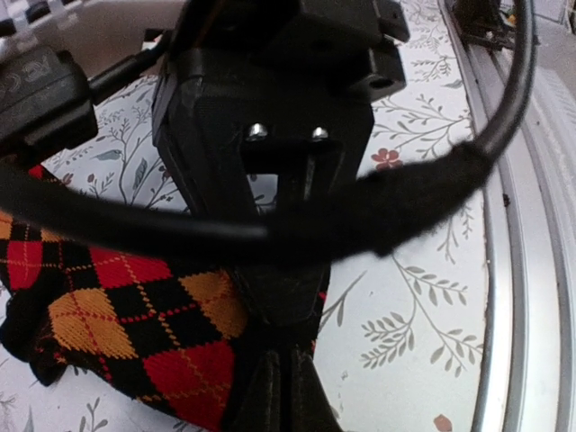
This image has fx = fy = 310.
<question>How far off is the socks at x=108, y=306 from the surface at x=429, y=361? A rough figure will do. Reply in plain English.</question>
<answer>The straight-line distance between the surface at x=429, y=361 and the socks at x=108, y=306 is 13 centimeters.</answer>
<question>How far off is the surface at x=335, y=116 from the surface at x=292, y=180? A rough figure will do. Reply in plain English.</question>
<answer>The straight-line distance between the surface at x=292, y=180 and the surface at x=335, y=116 is 3 centimeters.</answer>
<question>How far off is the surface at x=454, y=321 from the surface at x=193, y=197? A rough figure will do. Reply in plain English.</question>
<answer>The straight-line distance between the surface at x=193, y=197 and the surface at x=454, y=321 is 11 centimeters.</answer>
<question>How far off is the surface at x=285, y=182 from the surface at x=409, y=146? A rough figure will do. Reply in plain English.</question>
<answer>The straight-line distance between the surface at x=409, y=146 and the surface at x=285, y=182 is 10 centimeters.</answer>
